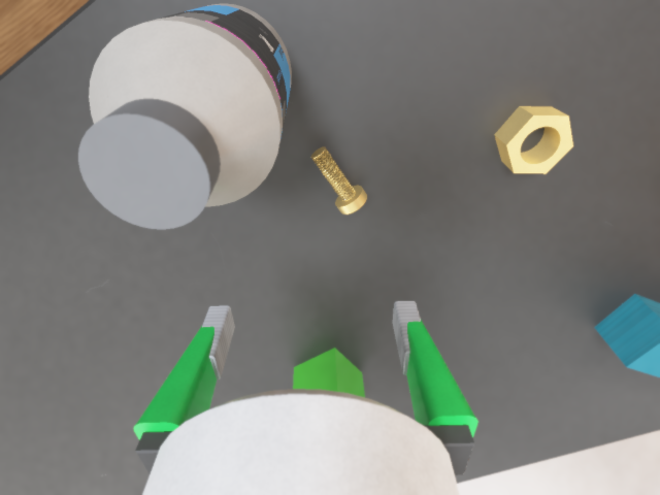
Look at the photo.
distance from the spot at (166,242) to the bottle @ (185,114) is roughly 17.6 centimetres
distance from the cube @ (329,374) to the nut @ (545,149) is roughly 21.9 centimetres
distance from the spot at (442,261) to the bolt @ (339,183) is roughly 10.4 centimetres
distance from the spot at (250,467) to the spot at (6,137) is roughly 23.5 centimetres
distance from the spot at (304,11) to the spot at (117,358) is roughly 30.0 centimetres
In the comparison between the bottle @ (185,114) and the cube @ (329,374), the closer to the camera is the bottle.
The range from the camera to the nut @ (545,149) is 21.1 centimetres.
